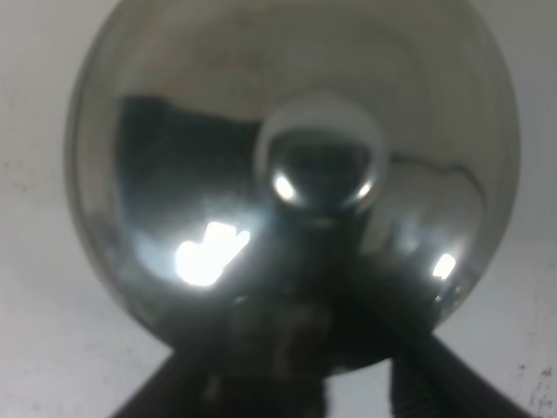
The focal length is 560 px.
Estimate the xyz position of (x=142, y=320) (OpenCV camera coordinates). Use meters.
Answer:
(-0.042, 0.034, 0.173)

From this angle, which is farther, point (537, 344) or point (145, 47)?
point (537, 344)

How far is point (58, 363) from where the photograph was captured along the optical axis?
0.568 ft

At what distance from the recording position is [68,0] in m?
0.17

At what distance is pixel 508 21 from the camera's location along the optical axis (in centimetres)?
18.6

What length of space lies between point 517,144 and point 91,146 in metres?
0.14

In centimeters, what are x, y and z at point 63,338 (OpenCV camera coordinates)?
(-6.6, 4.0, 17.3)

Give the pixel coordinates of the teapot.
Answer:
[289,142]

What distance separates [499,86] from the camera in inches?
7.27

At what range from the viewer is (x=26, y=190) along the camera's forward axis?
172 millimetres

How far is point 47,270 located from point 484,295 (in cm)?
13.9

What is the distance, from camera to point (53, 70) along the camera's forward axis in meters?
0.17

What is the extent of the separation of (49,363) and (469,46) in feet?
0.54

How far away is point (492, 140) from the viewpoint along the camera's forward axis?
18.4cm

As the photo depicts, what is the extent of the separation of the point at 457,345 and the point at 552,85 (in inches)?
3.61

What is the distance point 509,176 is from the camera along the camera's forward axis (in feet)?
0.61
